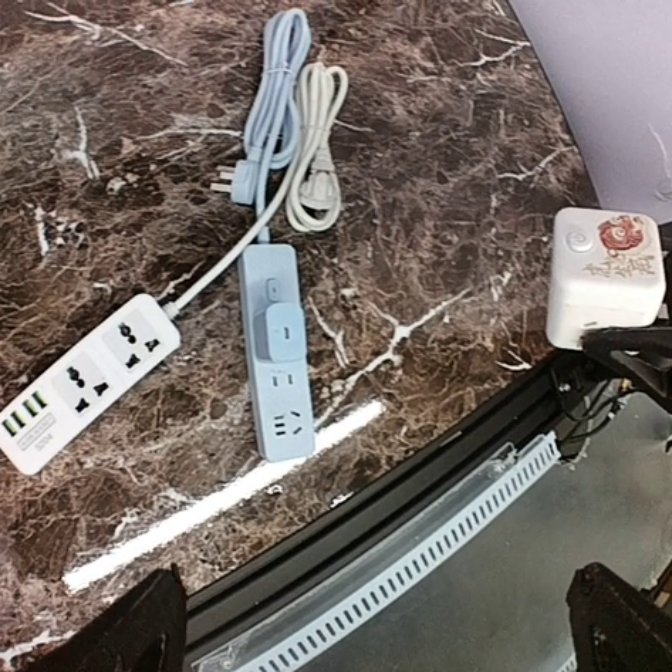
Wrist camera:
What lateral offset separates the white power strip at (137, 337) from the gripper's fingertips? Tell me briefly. 17.2 cm left, more or less.
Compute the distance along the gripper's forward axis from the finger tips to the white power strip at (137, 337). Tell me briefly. The white power strip at (137, 337): 23.1 cm.
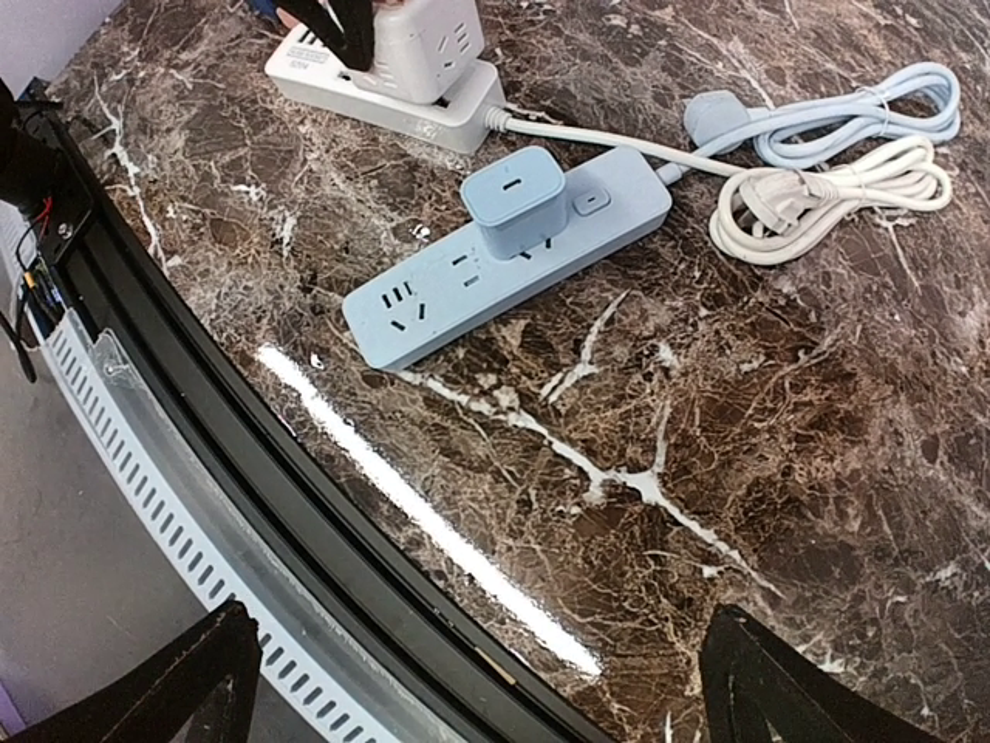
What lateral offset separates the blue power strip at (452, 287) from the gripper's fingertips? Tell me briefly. 1.5 cm left, more or less.
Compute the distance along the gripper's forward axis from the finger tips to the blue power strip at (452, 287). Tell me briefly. The blue power strip at (452, 287): 18.5 cm.
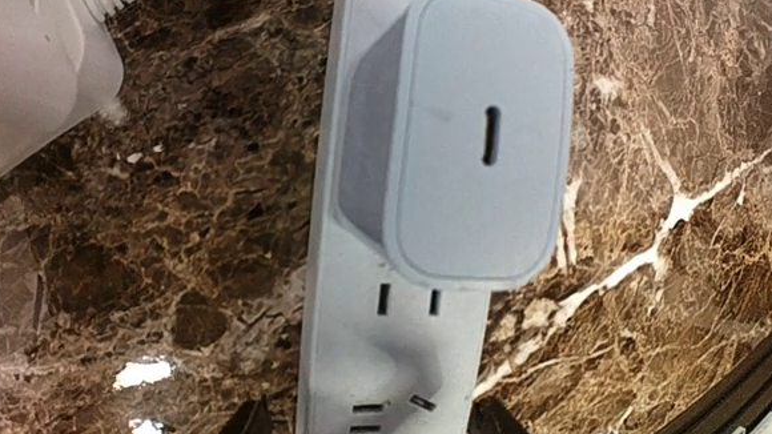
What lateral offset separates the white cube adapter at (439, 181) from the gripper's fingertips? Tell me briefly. 0.7 cm right, more or less.
